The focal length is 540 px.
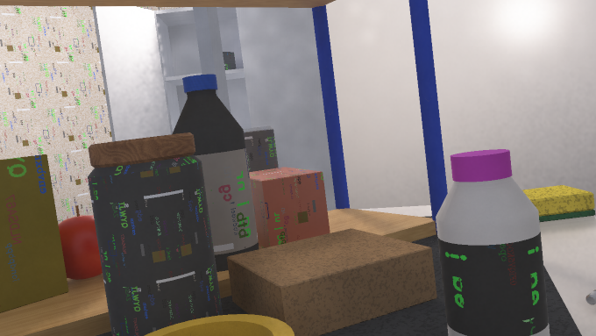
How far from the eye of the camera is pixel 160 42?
7.186ft

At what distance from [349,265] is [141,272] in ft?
0.428

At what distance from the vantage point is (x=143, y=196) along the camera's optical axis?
12.87 inches

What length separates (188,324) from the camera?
0.320 m

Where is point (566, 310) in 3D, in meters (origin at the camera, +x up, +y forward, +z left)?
(-0.087, 0.329, -0.164)

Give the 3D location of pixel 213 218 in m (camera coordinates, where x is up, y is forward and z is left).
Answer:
(-0.043, 0.466, 0.072)

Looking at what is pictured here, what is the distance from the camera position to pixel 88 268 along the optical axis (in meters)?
0.487

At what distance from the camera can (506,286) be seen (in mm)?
263

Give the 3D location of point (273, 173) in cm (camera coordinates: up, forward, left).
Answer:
(-0.5, 56.8, 2.5)

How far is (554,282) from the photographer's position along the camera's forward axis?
0.380 m

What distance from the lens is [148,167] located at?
329mm

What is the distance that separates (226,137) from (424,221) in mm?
234

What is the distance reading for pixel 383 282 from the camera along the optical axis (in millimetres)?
357

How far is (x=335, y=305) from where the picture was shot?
342 mm
